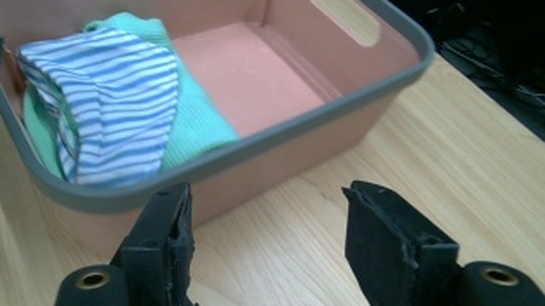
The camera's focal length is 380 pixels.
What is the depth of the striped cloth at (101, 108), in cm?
25.8
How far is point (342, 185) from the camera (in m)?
0.294
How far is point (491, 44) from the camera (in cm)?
174.7
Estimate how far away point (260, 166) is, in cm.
23.2
